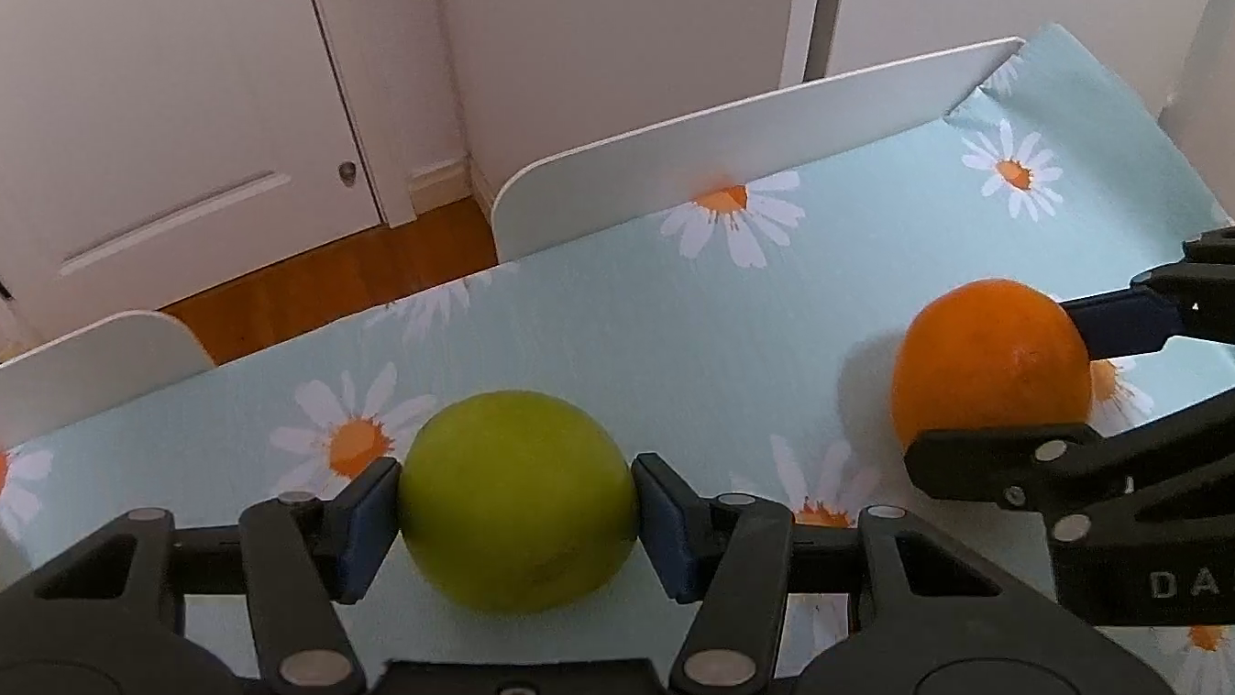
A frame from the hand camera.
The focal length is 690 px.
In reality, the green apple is 0.046 m wide.
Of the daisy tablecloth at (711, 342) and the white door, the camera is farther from the white door.
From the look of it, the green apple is 0.121 m from the camera.
